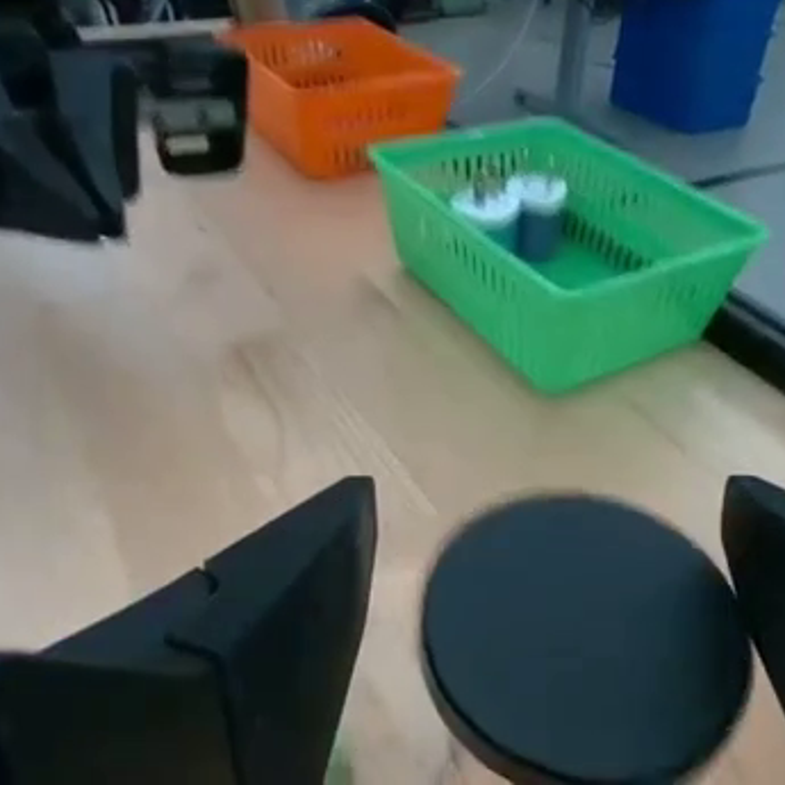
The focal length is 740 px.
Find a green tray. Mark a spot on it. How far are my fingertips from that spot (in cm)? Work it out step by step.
Where the fingertips would meet: at (546, 507), depth ≈ 10.9 cm
Green tray: at (581, 315), depth ≈ 27.1 cm
Forward = object depth - fingertip depth = 27.1 - 10.9 = 16.2 cm
Right of the fingertips ≈ 2.8 cm
Down from the fingertips ≈ -4.3 cm
Straight-line distance = √(forward² + right² + down²) = √(16.2² + 2.8² + (-4.3)²) = 17.0 cm
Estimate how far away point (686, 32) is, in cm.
315.9
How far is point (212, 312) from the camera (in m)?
0.34
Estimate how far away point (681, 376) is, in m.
0.32
